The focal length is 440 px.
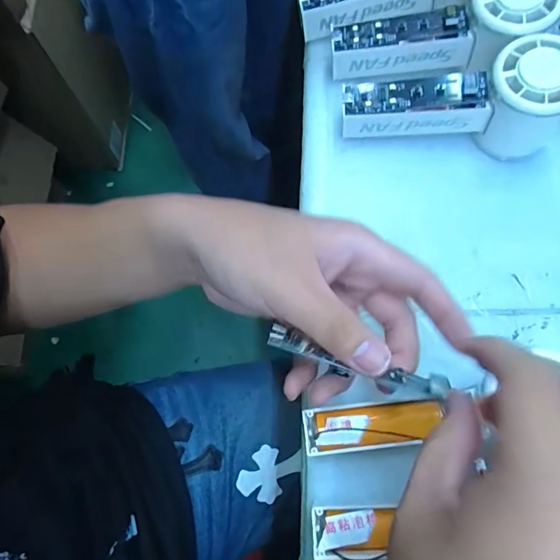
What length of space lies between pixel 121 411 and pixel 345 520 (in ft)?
0.954

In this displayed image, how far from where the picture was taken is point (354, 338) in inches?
7.41

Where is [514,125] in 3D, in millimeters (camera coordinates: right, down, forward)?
(168, -110, 317)

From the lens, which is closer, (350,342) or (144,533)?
(350,342)

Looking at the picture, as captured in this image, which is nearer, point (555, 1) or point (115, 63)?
point (555, 1)

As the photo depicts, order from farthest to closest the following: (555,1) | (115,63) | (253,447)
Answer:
(115,63)
(253,447)
(555,1)

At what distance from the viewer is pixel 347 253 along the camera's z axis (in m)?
0.207

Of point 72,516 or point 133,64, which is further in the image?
point 133,64

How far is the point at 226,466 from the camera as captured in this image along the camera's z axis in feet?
1.365

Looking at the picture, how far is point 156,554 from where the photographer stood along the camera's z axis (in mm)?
373

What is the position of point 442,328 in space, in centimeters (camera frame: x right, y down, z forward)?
(8.0, 2.4, 21.3)

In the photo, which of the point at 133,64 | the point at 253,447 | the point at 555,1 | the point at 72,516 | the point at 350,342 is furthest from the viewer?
the point at 133,64

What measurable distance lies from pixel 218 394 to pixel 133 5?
1.231 ft

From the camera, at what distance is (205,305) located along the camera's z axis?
3.499 feet

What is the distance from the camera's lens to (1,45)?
0.729 m

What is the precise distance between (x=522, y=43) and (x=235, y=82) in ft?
1.207

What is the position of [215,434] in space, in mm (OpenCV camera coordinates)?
(-64, 153, 425)

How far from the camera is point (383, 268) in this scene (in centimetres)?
21.1

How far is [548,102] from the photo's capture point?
0.272 meters

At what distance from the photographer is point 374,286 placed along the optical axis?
0.220 meters

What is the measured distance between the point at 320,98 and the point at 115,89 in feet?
2.936
